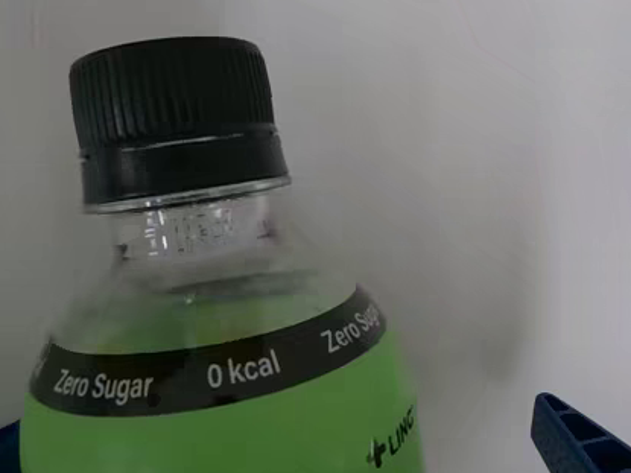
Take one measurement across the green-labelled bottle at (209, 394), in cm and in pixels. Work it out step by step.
Physical size ≈ 5.6 cm
Edge pixels: (23, 416), (405, 372)
Size in pixels = √((405 − 23)² + (416 − 372)²) = 385 px
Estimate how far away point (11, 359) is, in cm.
12.0
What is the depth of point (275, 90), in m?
0.13
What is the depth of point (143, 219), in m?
0.08
